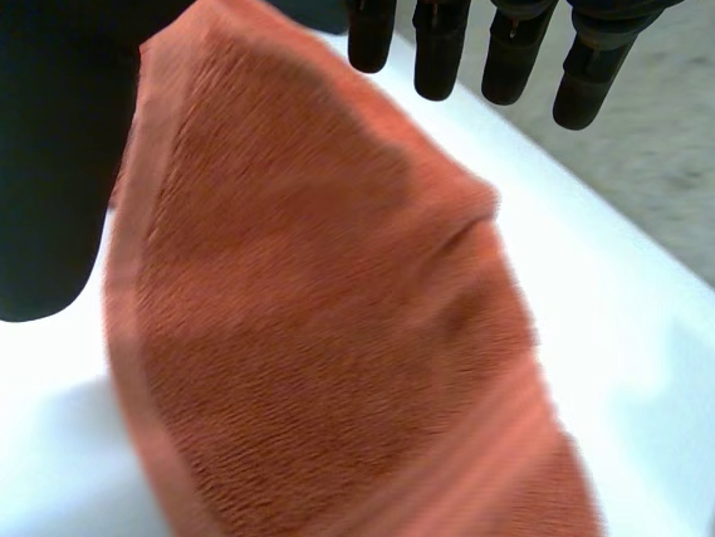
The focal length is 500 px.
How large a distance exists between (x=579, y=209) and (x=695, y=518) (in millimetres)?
363

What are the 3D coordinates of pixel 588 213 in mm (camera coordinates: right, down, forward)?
(246, -59, 530)

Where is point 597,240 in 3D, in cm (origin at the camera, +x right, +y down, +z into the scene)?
(22.2, -2.6, 46.2)

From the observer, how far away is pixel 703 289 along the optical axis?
1.712 ft

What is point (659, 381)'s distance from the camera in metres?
0.298

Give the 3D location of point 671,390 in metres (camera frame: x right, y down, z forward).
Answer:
(0.188, 0.073, 0.298)

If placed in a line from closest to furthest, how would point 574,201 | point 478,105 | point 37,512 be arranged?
point 37,512 → point 574,201 → point 478,105

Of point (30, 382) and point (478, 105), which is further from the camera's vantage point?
point (478, 105)

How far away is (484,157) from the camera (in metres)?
0.505

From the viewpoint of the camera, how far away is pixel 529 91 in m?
0.646

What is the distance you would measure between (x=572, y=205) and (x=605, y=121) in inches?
5.77

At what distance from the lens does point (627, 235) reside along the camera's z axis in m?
0.537

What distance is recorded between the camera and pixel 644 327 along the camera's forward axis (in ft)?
1.153

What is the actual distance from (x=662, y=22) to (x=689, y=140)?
5.16 inches

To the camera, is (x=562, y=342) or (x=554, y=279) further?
(x=554, y=279)

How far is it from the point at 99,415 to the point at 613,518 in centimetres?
19.5

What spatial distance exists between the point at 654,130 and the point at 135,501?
61.9 centimetres

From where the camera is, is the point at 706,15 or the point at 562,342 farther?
the point at 706,15

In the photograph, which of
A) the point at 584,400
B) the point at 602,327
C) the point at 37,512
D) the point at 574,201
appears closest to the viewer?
the point at 37,512

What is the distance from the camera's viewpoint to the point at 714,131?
0.523 meters

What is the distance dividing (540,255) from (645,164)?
302 mm

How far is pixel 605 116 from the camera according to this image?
59.1 centimetres

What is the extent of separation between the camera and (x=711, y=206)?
534 millimetres
